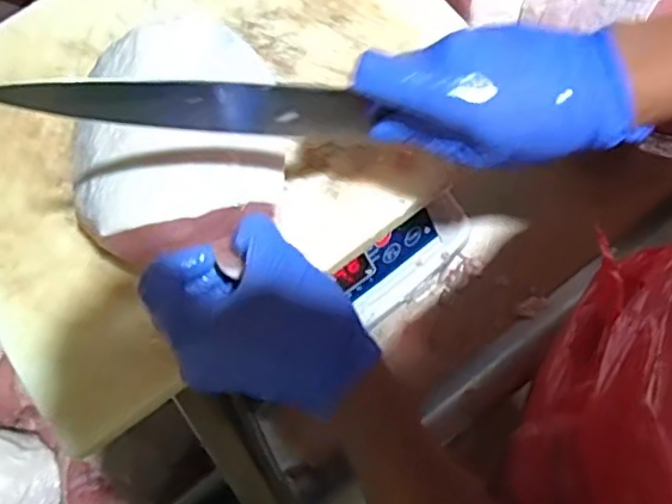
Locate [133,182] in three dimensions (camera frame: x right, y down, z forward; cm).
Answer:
(-11.7, -4.1, 40.2)

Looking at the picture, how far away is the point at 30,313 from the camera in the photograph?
1.487 ft

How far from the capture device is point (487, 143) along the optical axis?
34.3 centimetres

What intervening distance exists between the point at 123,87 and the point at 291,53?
0.219 m

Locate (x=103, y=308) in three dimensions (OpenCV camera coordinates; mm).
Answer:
(-149, 36, 453)

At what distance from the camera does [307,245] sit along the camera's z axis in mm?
446

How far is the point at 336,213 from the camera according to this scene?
45.0 centimetres

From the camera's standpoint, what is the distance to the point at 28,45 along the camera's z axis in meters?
0.519

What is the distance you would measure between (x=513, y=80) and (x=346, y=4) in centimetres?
20.4

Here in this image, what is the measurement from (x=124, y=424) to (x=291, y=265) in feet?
0.531

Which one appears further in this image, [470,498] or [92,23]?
[92,23]

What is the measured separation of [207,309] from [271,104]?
0.109 m

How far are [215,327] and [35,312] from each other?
0.166 meters

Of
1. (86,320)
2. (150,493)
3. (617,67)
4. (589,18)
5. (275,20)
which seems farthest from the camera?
(150,493)

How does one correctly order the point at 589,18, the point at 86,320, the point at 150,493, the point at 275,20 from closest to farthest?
the point at 86,320 < the point at 275,20 < the point at 589,18 < the point at 150,493

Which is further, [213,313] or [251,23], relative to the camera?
[251,23]

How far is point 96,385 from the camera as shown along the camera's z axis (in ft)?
1.432

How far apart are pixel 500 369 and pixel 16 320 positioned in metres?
0.355

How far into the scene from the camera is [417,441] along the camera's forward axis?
1.186ft

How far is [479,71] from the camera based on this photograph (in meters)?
0.333

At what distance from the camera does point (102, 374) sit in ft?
1.439

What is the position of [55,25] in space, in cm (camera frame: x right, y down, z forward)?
(-21.1, -17.1, 52.3)

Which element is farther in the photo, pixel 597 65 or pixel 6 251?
pixel 6 251
